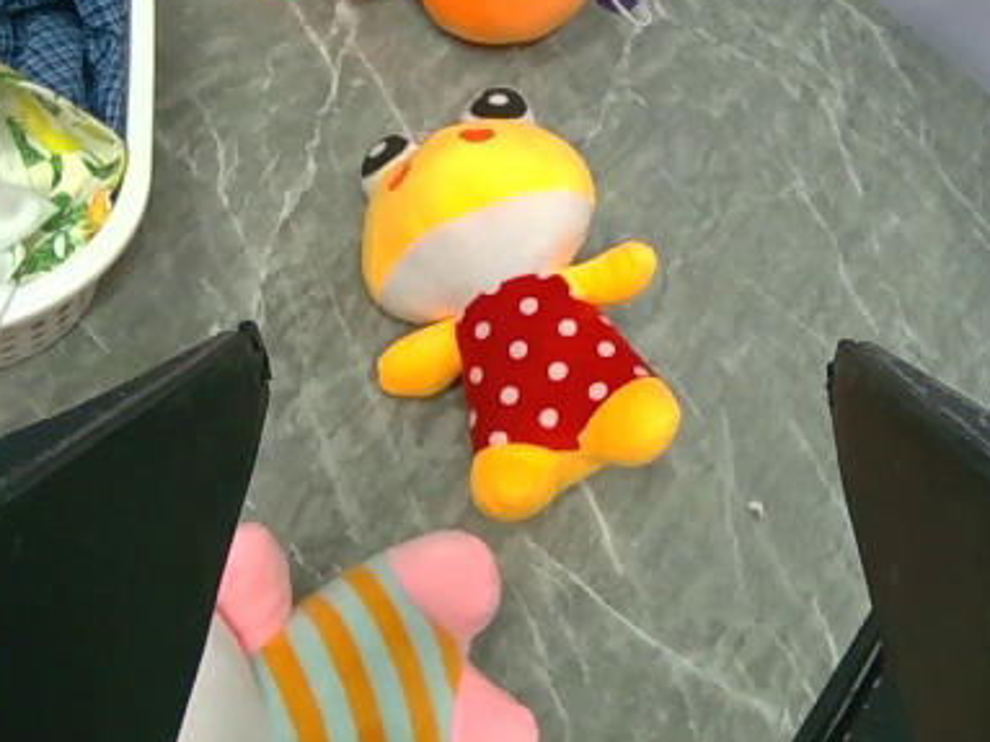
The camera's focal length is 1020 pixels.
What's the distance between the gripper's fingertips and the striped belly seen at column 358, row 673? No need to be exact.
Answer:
about 24 centimeters
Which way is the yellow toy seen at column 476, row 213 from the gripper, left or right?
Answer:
left
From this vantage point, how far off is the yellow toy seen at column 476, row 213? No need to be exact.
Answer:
about 45 centimeters
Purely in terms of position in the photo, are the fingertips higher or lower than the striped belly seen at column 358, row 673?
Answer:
higher
